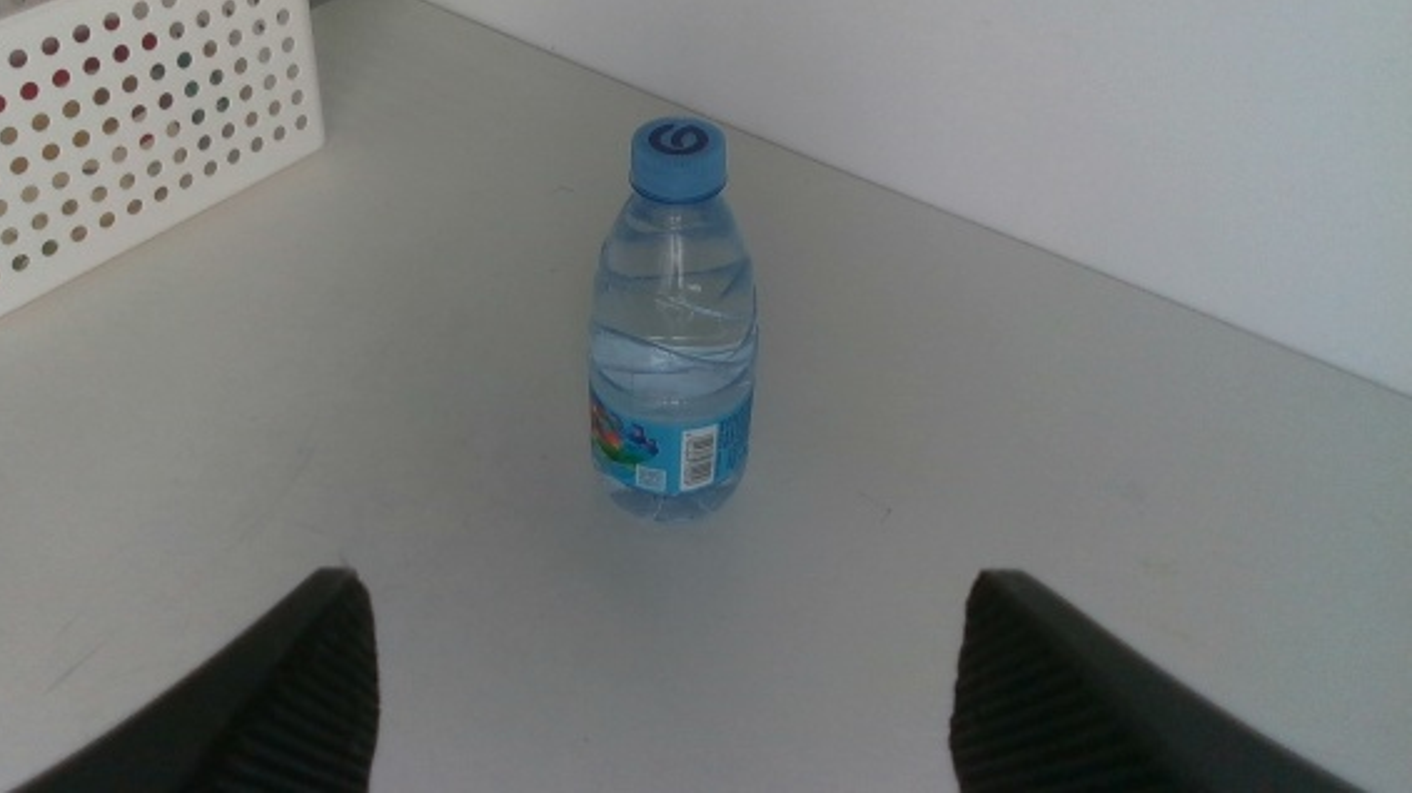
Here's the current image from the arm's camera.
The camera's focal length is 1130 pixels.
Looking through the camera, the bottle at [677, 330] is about 384 millimeters away.
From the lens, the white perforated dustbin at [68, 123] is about 529 millimeters away.
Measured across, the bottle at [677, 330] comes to 59 millimeters.
